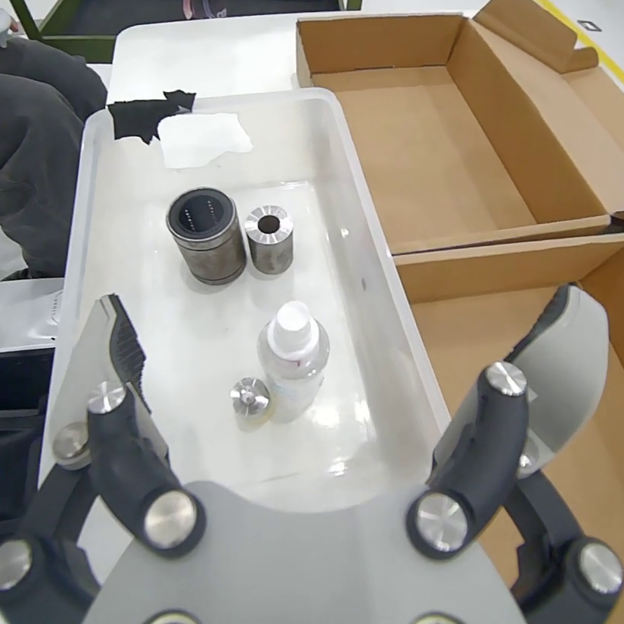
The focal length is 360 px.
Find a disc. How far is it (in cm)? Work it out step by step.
Location: (251, 398)
Opposite edges: (246, 378), (256, 420)
Size in pixels = sqrt((256 - 246)^2 + (420 - 378)^2) = 43 px
Real size: about 2.7 cm
Distance from the camera = focal length * real size / size in pixels = 360 * 2.7 / 43 = 22.6 cm
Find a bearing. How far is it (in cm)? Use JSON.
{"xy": [205, 236], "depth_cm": 25.9}
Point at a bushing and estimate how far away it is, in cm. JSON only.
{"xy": [269, 239], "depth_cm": 28.4}
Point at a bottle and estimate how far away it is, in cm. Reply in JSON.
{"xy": [293, 361], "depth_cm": 18.0}
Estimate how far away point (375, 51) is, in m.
0.450
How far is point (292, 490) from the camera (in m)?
0.248
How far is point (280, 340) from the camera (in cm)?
17.5
